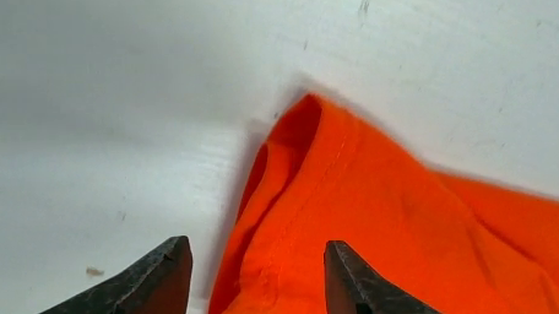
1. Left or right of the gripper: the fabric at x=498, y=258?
right
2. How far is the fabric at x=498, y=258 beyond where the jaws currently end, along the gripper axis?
roughly 5.4 cm
